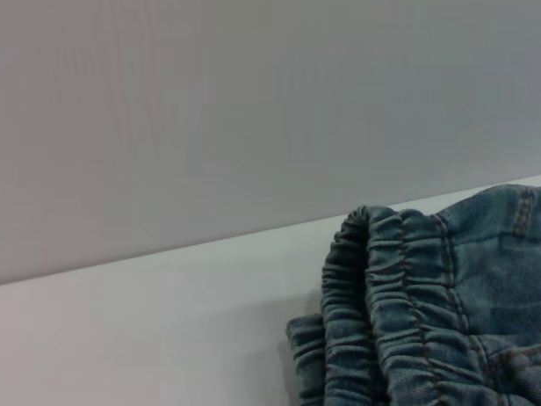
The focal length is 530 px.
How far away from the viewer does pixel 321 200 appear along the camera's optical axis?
13.72 inches

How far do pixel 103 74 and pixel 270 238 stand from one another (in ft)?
0.469

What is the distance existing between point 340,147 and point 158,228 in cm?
12.1

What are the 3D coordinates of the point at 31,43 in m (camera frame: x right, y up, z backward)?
(-0.109, 0.072, -0.245)

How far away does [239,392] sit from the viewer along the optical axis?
24.8cm

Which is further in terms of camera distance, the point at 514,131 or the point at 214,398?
the point at 514,131

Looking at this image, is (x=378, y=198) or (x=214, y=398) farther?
(x=378, y=198)

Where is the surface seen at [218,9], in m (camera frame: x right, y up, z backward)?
(-0.025, 0.093, -0.259)

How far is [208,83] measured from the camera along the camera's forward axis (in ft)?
0.917

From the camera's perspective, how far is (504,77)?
1.092 ft

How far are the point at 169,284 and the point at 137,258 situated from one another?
0.032 metres

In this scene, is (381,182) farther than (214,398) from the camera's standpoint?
Yes

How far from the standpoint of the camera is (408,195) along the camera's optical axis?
36.9cm

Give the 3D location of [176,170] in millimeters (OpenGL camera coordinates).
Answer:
(-53, 19, -303)

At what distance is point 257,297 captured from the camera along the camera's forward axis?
0.299m

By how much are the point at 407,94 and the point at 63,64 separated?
0.625 feet

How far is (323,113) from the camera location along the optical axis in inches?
12.23

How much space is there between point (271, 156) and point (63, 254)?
0.134 m

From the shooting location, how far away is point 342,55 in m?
0.293

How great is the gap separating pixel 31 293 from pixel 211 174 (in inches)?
4.78

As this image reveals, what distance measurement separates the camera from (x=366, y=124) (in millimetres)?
324
